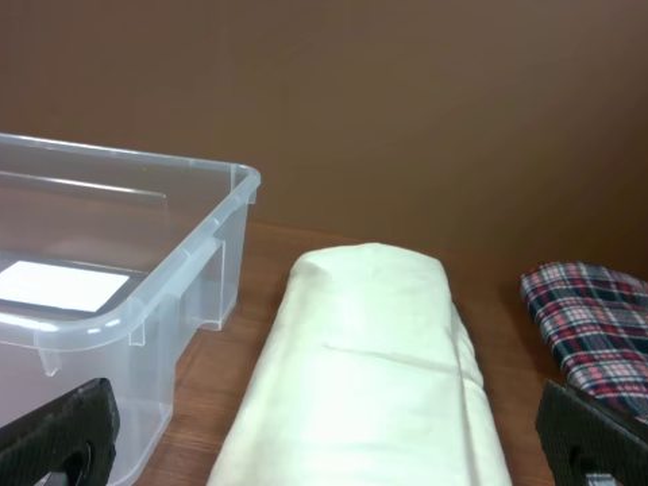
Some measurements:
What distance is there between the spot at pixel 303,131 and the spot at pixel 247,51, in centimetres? 11.8 cm
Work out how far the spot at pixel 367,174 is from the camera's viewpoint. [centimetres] 59.7 cm
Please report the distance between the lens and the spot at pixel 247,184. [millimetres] 384 mm
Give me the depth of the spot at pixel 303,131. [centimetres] 58.2 cm
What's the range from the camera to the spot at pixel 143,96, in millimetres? 589 mm
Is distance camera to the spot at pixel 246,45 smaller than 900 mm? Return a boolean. true
